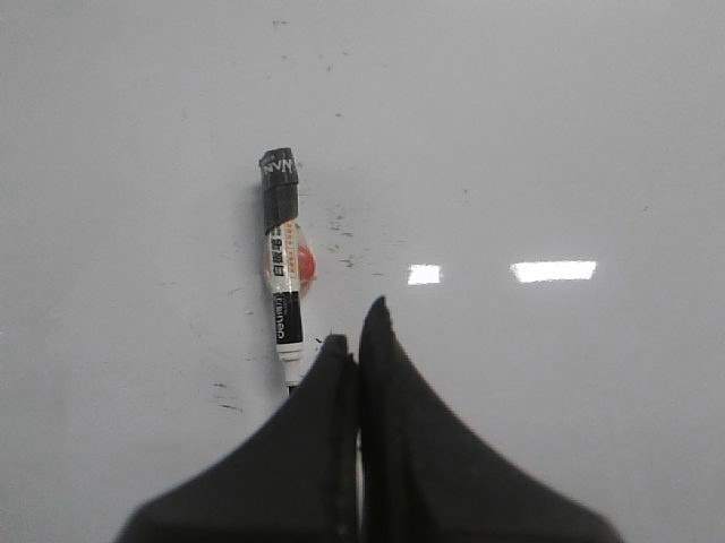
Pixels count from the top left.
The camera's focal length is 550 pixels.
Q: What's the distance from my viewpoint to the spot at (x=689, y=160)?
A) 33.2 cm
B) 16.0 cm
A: A
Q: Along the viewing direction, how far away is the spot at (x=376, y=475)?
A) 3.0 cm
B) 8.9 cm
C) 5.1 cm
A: B
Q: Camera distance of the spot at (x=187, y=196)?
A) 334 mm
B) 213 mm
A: A
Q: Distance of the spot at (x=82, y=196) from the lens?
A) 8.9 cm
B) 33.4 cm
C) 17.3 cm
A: B
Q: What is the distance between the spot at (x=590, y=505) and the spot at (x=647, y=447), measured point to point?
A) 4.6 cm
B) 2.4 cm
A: A
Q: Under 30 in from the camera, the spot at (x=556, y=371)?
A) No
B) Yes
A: B
